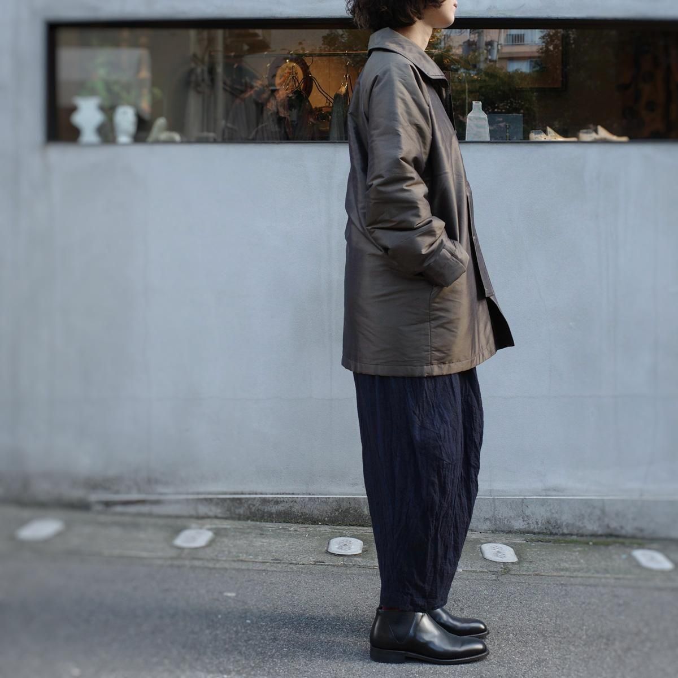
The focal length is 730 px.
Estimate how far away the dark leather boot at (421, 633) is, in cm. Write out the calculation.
Opposite edges: (369, 641), (486, 644)
Actual size across the view ≈ 27.9 cm
Size in pixels = √((486 - 369)² + (644 - 641)²) = 117 px
Depth = focal length × actual size / size in pixels = 730 × 27.9 / 117 = 174.1 cm
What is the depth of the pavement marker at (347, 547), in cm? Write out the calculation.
Opposite edges: (327, 546), (363, 546)
Actual size across the view ≈ 13.7 cm
Size in pixels = 363 - 327 = 36 px
Depth = focal length × actual size / size in pixels = 730 × 13.7 / 36 = 277.8 cm
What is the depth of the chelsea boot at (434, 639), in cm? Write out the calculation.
Opposite edges: (369, 635), (487, 645)
Actual size across the view ≈ 28.1 cm
Size in pixels = √((487 - 369)² + (645 - 635)²) = 118 px
Depth = focal length × actual size / size in pixels = 730 × 28.1 / 118 = 173.8 cm
